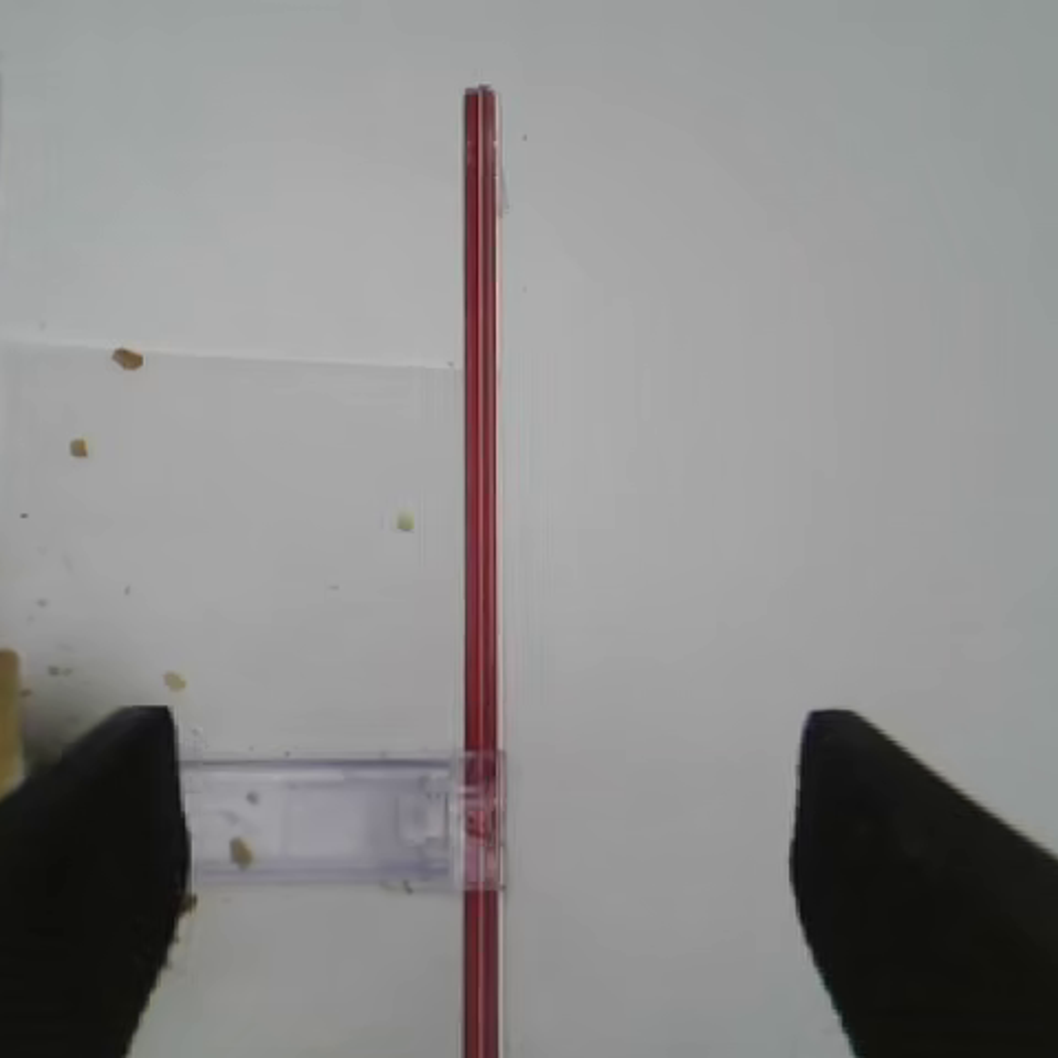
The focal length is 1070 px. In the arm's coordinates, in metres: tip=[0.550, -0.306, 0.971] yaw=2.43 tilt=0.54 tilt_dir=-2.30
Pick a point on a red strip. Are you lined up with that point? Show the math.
Red strip: at (481, 137)
Going straight down, the gripper lands at: (474, 717)
Error right in the picture: about 0.001 m
Error up in the picture: about 0.189 m
Picture right, in the arm's axes = (cos(yaw), sin(yaw)) = (cos(2.43), sin(2.43)) = (-0.757, 0.653)
Picture up, in the arm's axes = (-sin(yaw), cos(yaw)) = (-0.653, -0.757)
Move = error right * picture right + error up * picture up = 0.001 * (-0.757, 0.653) + 0.189 * (-0.653, -0.757) = (-0.124, -0.142) m
Goal = tip + move = (0.550, -0.306) + (-0.124, -0.142) = (0.426, -0.448) m
Length of the move = sqrt((-0.124)^2 + (-0.142)^2) = 0.189 m
Lined up (within 0.02 m)? 0.189 >= 0.02, so no
